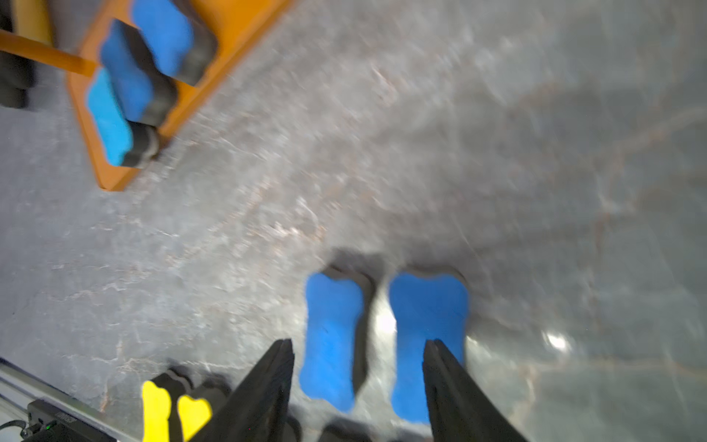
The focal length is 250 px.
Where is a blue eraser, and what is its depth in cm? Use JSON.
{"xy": [337, 292], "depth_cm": 13.6}
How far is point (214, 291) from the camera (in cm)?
20.1
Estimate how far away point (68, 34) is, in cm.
26.8
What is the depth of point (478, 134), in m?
0.123
